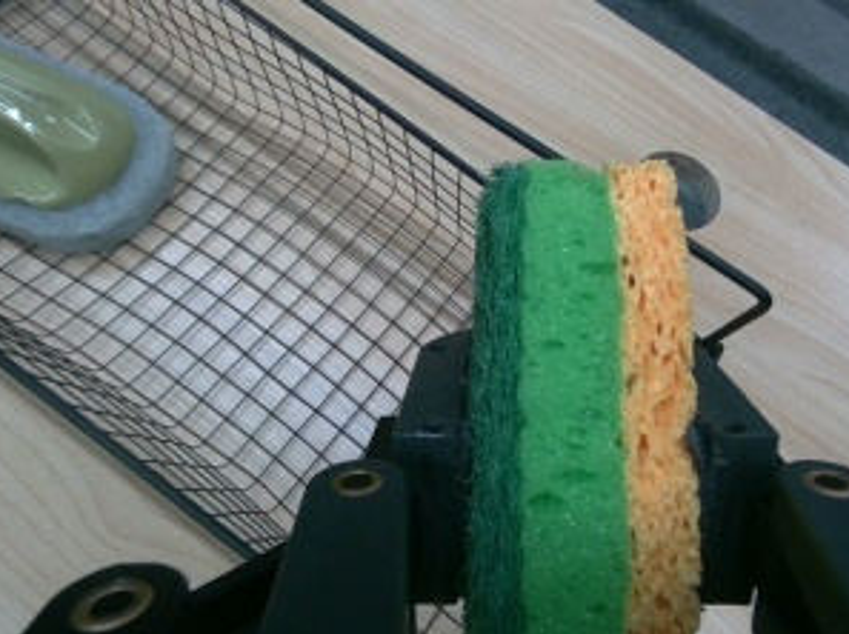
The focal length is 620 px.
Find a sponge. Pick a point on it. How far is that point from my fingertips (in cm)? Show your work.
Where the fingertips would meet: pixel (553, 390), depth ≈ 11.2 cm
Sponge: pixel (584, 506), depth ≈ 7.0 cm
Ahead = object depth − fingertip depth = 7.0 − 11.2 = -4.2 cm
Right of the fingertips ≈ 0.0 cm
Down from the fingertips ≈ 1.0 cm
Distance = √(ahead² + right² + down²) = √((-4.2)² + 0.0² + 1.0²) = 4.3 cm
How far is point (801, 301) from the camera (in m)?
0.319
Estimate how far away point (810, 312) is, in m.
0.317
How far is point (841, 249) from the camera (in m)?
0.334
